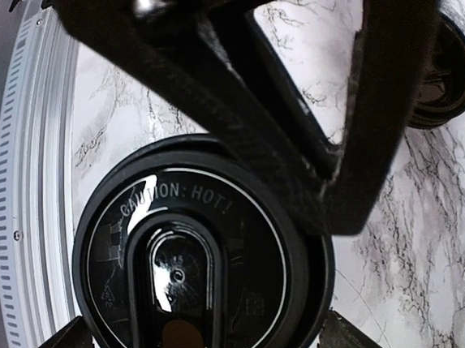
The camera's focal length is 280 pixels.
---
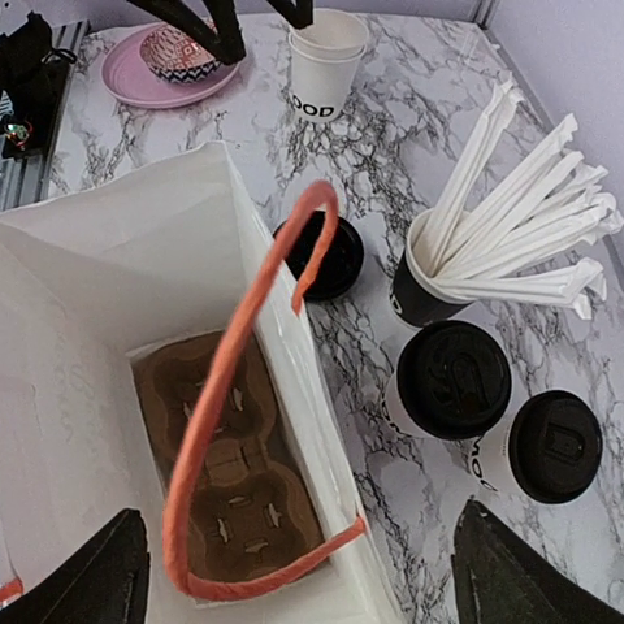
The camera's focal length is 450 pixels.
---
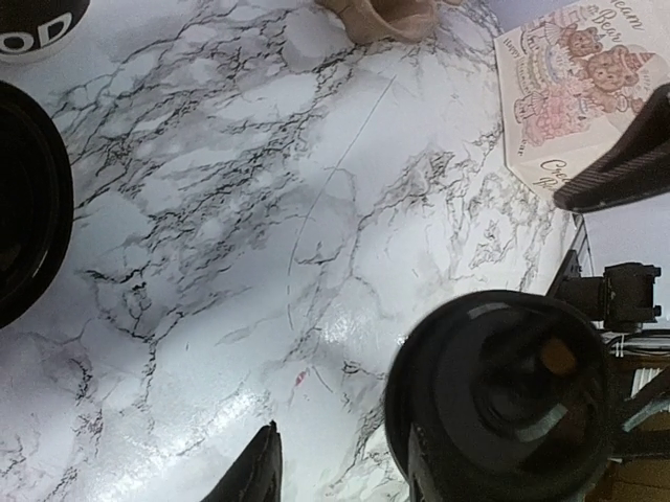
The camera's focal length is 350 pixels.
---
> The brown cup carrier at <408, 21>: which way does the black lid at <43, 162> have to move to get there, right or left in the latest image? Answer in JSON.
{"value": "right"}
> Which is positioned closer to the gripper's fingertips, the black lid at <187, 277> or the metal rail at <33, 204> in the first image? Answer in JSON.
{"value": "black lid"}
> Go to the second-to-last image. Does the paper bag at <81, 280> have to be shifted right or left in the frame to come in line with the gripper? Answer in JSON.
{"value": "right"}
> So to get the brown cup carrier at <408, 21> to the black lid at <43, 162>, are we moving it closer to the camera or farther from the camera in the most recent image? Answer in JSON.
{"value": "closer"}
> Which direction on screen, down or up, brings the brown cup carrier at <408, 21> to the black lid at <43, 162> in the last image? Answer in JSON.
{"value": "down"}
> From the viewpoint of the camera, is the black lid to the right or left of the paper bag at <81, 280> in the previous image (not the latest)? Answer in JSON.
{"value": "right"}
